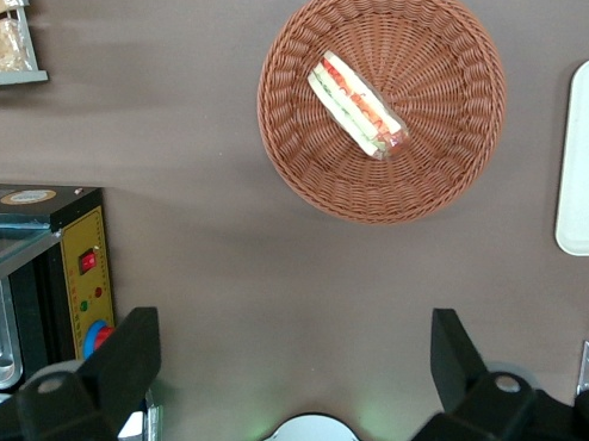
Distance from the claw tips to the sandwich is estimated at 36.3 cm.
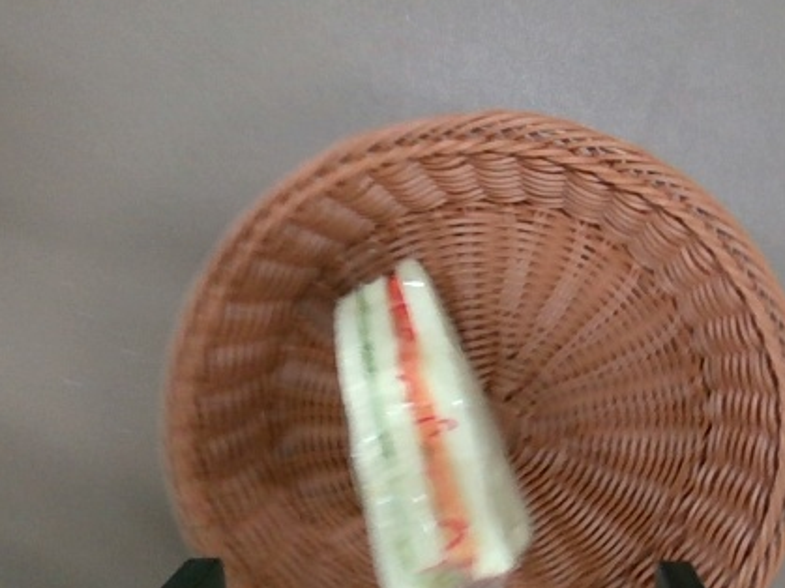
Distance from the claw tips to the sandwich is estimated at 12.3 cm.
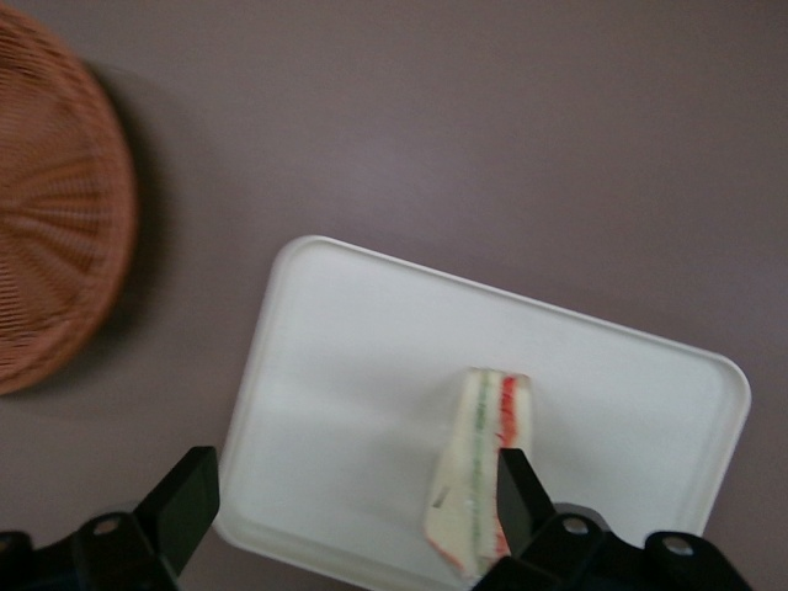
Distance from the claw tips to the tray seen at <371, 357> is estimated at 22.0 cm.
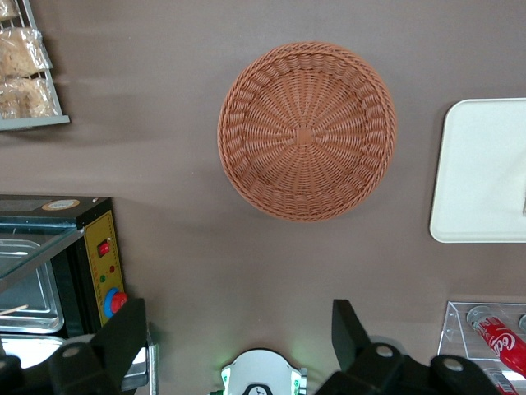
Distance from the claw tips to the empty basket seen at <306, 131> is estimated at 43.9 cm.
